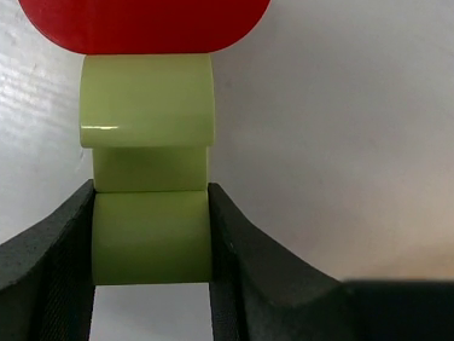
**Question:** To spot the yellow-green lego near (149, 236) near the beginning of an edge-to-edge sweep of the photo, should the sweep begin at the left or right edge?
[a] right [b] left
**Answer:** b

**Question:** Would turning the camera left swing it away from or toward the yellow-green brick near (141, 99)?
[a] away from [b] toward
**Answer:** b

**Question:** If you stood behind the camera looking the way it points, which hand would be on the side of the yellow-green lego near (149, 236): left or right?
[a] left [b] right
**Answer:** a

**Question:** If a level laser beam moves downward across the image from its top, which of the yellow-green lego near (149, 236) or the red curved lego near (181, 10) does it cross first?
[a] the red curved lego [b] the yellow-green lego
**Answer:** a

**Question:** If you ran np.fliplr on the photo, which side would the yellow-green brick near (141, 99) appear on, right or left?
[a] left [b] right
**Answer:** b

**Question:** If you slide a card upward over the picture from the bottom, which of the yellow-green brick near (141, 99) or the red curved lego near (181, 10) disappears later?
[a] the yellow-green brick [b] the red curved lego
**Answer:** b

